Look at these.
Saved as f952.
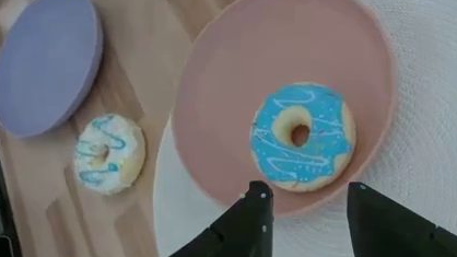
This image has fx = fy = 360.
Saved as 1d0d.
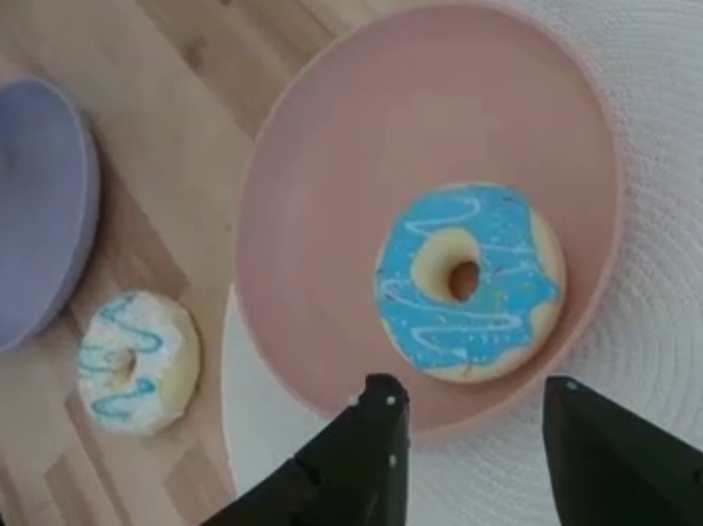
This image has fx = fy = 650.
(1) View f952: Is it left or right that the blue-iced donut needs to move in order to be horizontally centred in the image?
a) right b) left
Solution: b
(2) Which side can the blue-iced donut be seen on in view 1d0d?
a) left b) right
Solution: b
